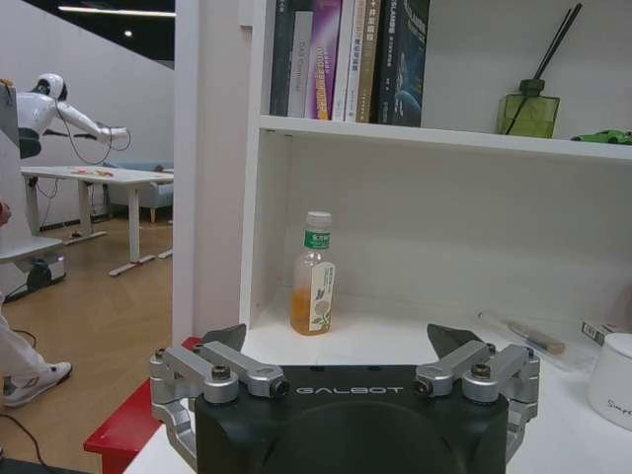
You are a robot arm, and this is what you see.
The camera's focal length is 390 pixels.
Query: Find the true width of the small juice bottle near (314,272). Answer in cm. Number only.
Result: 6.9
Query: How long is the small juice bottle near (314,272) at its longest point, in cm? Number only.
Result: 20.6
